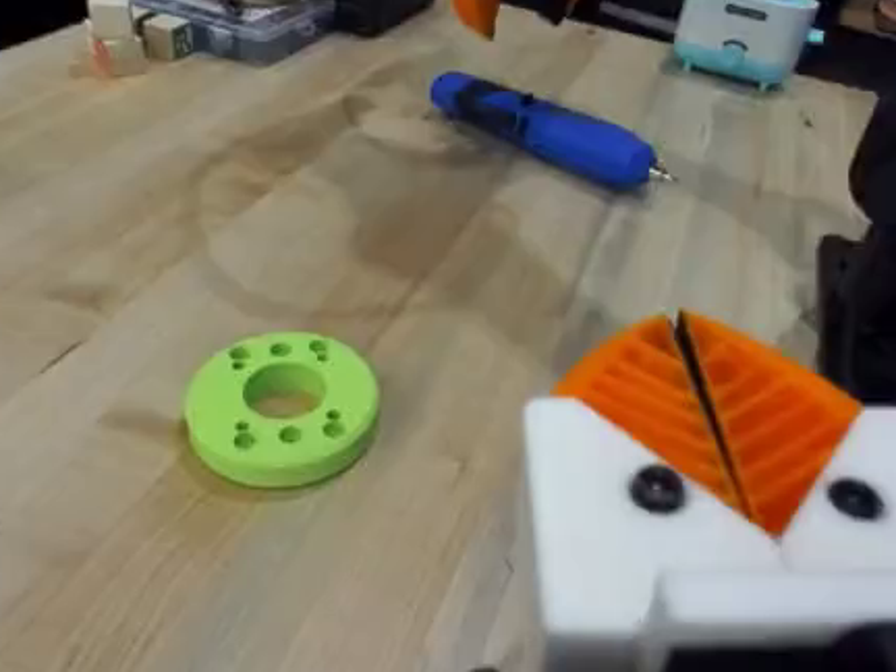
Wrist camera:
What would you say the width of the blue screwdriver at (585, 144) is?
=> Maybe 42 mm.
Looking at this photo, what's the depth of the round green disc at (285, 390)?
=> I'd say 376 mm.
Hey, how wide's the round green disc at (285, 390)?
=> Approximately 85 mm.
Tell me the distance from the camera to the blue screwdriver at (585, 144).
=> The depth is 581 mm.
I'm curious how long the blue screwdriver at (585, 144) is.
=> It measures roughly 217 mm.
